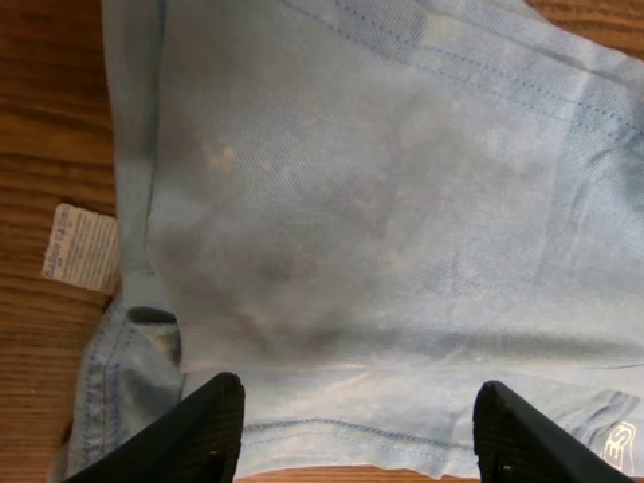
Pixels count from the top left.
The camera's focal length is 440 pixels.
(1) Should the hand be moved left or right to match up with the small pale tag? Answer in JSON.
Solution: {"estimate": "left"}
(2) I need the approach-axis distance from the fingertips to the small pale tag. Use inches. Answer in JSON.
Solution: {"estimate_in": 2.0}
